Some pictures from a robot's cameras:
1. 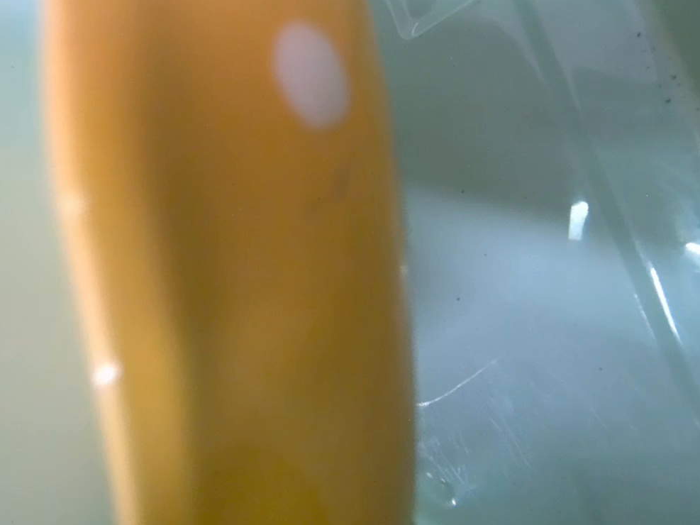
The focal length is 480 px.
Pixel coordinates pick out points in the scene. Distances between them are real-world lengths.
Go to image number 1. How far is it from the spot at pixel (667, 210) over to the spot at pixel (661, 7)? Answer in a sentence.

The distance from the spot at pixel (667, 210) to the spot at pixel (661, 7) is 2 inches.

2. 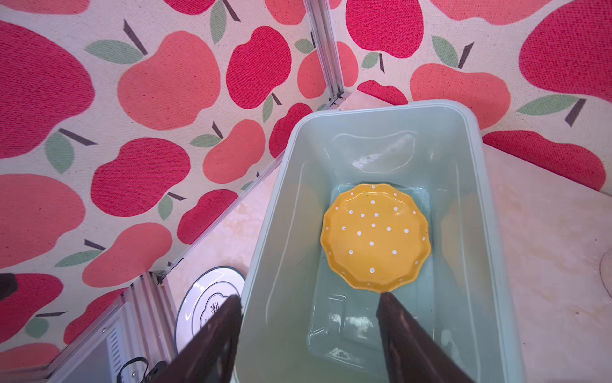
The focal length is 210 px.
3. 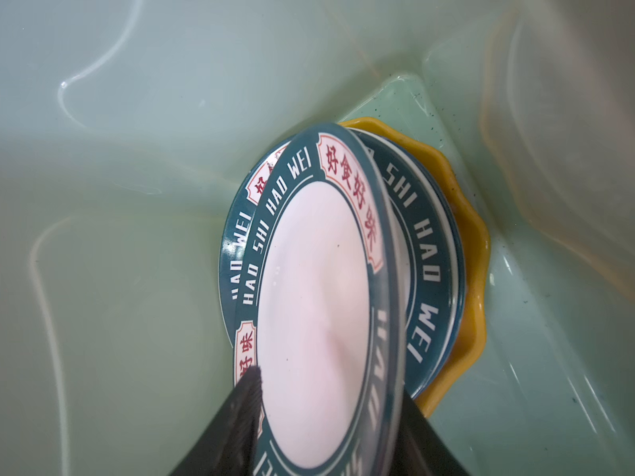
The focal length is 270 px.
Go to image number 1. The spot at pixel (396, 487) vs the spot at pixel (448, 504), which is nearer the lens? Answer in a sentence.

Out of the spot at pixel (396, 487) and the spot at pixel (448, 504), closest to the camera is the spot at pixel (396, 487).

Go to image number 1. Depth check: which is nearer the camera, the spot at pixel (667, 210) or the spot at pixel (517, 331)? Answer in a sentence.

Of the two, the spot at pixel (667, 210) and the spot at pixel (517, 331), the one nearest the camera is the spot at pixel (667, 210).

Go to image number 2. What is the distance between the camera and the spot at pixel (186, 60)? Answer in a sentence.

The spot at pixel (186, 60) appears at a camera distance of 16 inches.

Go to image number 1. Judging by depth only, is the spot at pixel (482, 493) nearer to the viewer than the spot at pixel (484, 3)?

No.

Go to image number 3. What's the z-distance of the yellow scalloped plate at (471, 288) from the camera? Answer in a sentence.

The picture puts the yellow scalloped plate at (471, 288) at a depth of 6 inches.

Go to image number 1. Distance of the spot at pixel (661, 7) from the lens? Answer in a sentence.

The spot at pixel (661, 7) is at a depth of 5 inches.

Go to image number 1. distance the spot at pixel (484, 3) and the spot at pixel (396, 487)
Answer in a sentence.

The straight-line distance between the spot at pixel (484, 3) and the spot at pixel (396, 487) is 5 inches.

